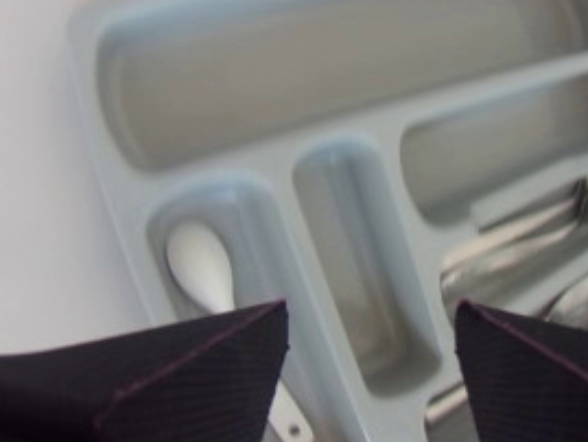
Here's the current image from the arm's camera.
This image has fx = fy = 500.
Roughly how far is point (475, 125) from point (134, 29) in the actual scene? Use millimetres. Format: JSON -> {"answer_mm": 202}
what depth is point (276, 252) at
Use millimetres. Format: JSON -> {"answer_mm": 221}
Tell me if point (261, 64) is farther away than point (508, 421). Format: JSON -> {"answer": true}
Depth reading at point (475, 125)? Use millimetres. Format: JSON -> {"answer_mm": 284}
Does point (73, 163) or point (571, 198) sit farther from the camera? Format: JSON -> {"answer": "point (571, 198)"}
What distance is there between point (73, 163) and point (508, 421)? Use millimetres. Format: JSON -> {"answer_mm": 206}
